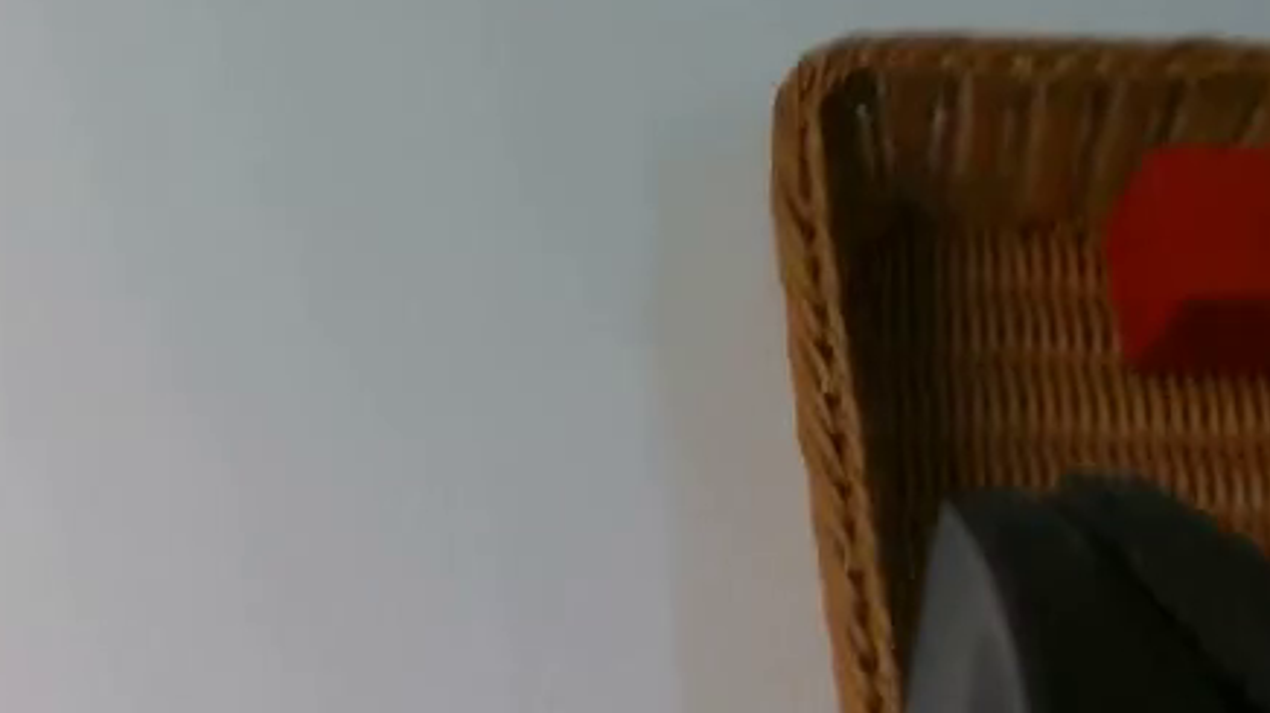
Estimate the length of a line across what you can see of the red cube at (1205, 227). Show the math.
True size ≈ 6.9 cm
Edges: (1205, 146), (1205, 373)
Size in pixels = 373 − 146 = 227 px
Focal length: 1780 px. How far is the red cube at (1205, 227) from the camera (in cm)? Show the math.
Depth = focal length × true size ÷ size in pixels = 1780 × 6.9 ÷ 227 = 54.1 cm
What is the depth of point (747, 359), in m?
0.57
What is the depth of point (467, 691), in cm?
51.6
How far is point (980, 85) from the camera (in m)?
0.56
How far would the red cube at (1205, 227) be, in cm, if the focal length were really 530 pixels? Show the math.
Depth = focal length × true size ÷ size in pixels = 530 × 6.9 ÷ 227 = 16.1 cm
